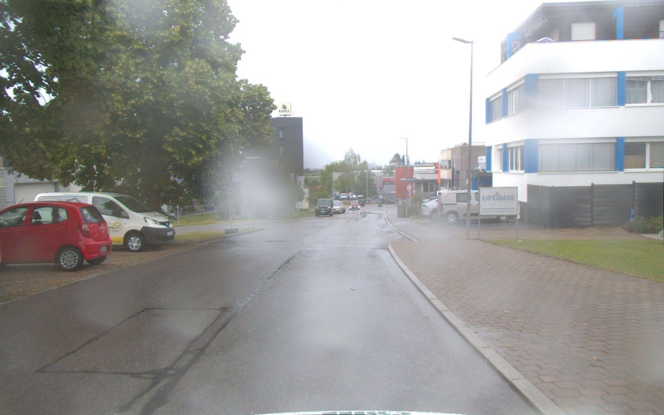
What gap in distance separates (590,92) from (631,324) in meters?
25.5

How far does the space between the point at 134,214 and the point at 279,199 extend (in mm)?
30178

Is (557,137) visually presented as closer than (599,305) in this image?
No

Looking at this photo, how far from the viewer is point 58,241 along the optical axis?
12587 millimetres

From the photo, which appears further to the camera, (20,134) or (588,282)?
(20,134)

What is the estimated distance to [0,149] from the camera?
381 inches

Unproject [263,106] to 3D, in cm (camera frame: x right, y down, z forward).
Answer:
(-286, -361, 2163)

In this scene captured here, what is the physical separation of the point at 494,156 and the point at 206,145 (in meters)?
24.6

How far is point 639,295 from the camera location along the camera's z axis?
826 cm

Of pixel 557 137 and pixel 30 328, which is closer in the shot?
pixel 30 328

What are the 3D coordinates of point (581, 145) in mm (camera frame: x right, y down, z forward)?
(12819, -2944, 29289)

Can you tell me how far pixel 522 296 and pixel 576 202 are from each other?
1887 cm

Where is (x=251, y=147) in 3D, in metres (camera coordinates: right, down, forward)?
(-3.38, -2.14, 22.07)

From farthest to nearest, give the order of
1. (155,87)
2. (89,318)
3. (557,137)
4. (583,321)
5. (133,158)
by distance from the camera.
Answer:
1. (557,137)
2. (133,158)
3. (155,87)
4. (89,318)
5. (583,321)

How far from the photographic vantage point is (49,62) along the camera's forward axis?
31.3ft

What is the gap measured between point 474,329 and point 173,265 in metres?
8.73

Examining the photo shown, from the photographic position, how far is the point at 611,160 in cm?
2925

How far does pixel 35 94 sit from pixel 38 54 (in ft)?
5.97

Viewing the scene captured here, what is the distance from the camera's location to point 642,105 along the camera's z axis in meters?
28.8

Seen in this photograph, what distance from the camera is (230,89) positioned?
1731 cm

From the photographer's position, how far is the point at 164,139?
19.1m

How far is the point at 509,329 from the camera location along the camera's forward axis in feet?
22.0

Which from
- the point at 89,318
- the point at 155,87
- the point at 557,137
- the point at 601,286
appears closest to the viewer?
the point at 89,318
